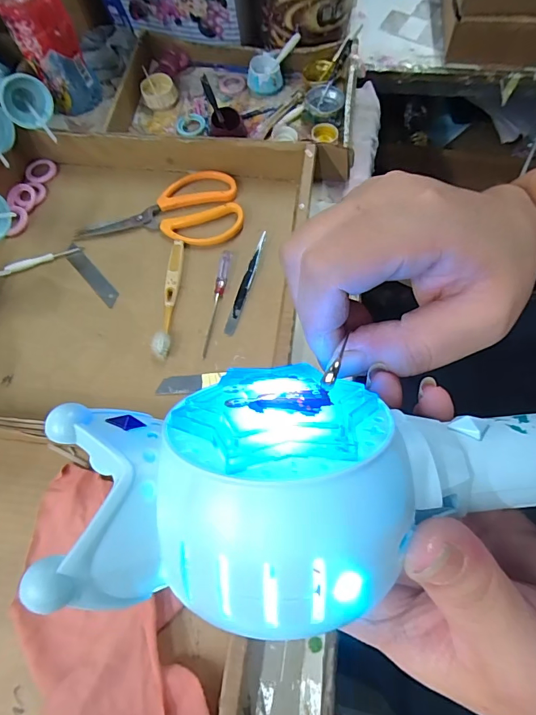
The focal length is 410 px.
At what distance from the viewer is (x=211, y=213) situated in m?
0.466

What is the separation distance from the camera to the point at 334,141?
502mm

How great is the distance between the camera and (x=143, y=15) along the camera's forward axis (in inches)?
20.00

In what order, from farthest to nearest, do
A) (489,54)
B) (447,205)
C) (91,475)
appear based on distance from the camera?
1. (489,54)
2. (91,475)
3. (447,205)

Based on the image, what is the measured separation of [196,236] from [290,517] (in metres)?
0.415

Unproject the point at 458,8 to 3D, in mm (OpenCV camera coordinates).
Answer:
(249, -458, 512)

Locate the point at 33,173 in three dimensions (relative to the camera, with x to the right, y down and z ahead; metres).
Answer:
(-0.289, -0.228, 0.504)

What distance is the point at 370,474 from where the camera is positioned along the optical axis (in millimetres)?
99

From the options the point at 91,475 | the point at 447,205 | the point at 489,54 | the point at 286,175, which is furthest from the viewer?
the point at 489,54

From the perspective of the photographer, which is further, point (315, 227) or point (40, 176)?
point (40, 176)

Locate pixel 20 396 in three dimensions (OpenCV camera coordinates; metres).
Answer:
(-0.241, 0.037, 0.409)

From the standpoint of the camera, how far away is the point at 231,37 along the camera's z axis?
1.690 ft

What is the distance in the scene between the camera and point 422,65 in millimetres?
558

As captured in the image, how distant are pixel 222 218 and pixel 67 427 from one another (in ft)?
1.289

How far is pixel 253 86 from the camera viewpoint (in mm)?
534

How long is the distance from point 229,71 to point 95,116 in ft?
0.637

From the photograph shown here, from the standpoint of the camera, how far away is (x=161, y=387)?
15.93 inches

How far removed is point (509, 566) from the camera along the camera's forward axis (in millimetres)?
150

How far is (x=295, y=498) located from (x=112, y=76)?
2.110 feet

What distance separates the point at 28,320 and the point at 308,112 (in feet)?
1.357

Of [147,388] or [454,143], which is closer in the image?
[147,388]

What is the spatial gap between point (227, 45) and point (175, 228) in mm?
277

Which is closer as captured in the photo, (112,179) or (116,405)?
(116,405)
